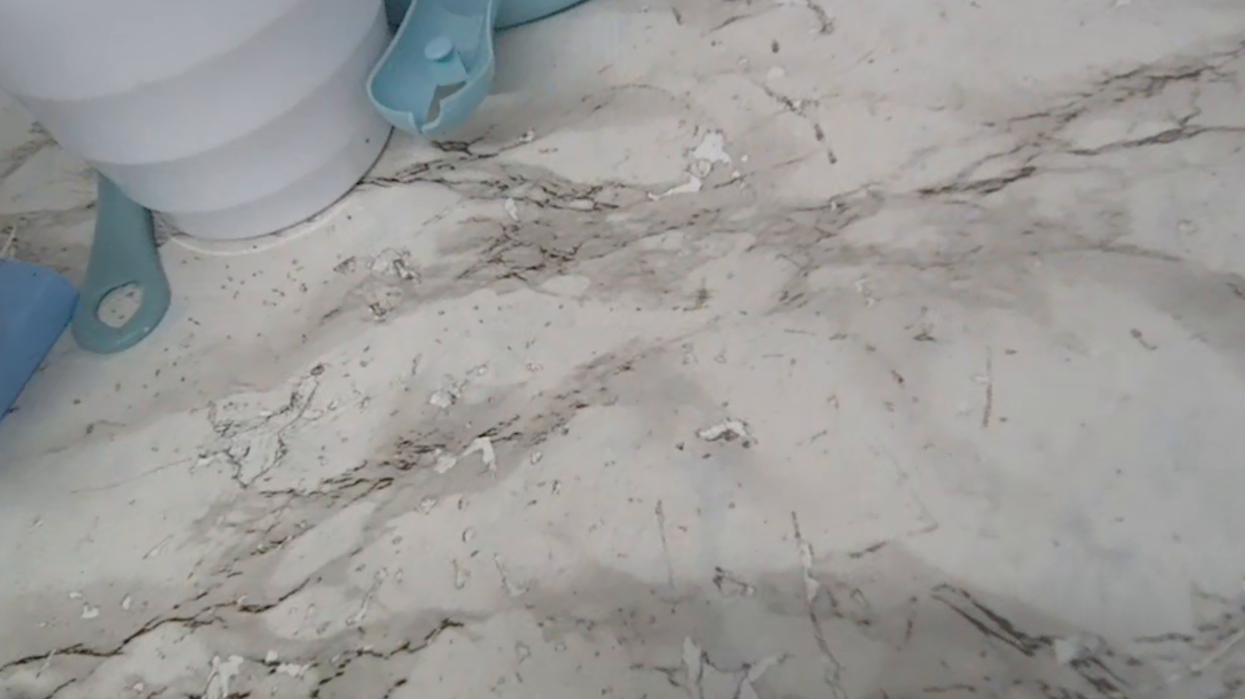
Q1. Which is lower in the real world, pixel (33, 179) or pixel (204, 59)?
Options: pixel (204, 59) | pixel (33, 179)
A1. pixel (33, 179)

